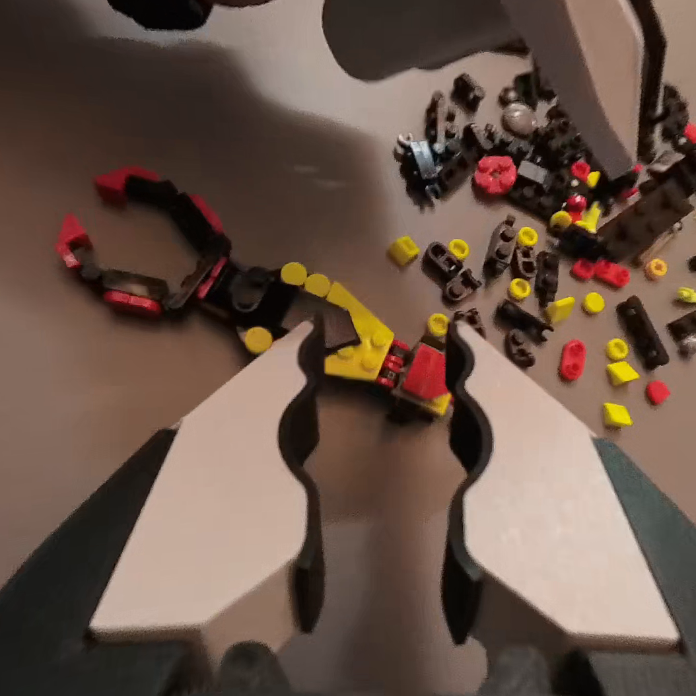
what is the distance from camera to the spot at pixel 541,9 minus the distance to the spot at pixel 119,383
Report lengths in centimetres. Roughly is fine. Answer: -6
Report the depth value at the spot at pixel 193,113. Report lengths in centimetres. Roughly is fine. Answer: 19
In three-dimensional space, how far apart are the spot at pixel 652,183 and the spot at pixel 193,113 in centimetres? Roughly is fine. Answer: 19
